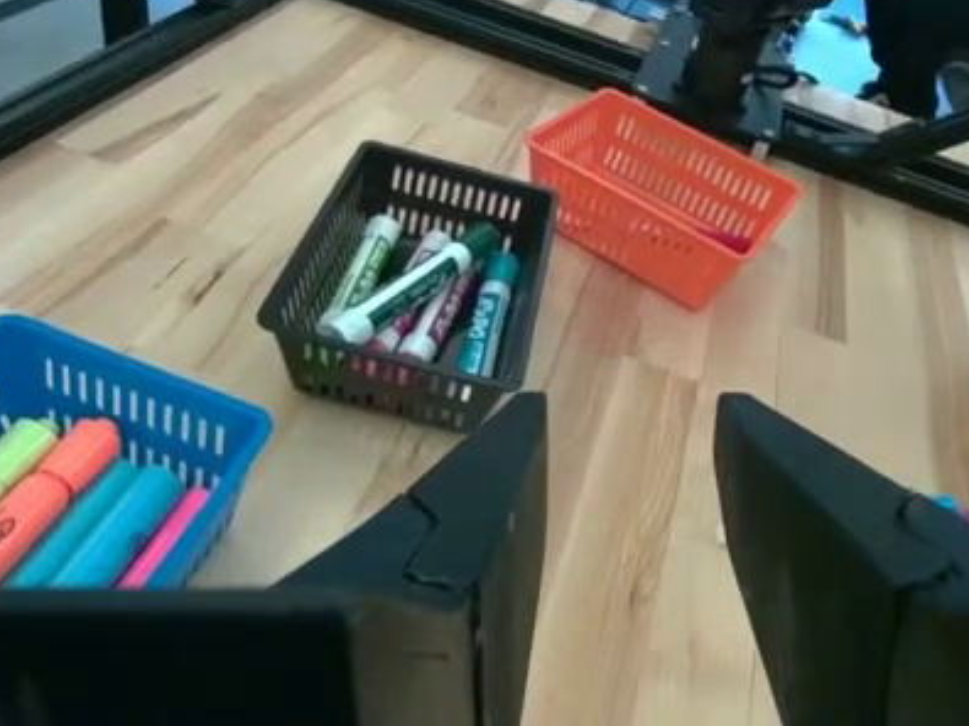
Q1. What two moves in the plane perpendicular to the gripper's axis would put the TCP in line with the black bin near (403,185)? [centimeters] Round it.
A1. left: 10 cm; down: 4 cm

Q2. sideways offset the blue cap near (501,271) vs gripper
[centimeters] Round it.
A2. left: 5 cm

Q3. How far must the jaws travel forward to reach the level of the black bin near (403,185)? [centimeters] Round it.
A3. 34 cm

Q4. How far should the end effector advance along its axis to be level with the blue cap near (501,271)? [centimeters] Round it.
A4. 32 cm

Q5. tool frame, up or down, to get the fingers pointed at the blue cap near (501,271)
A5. down

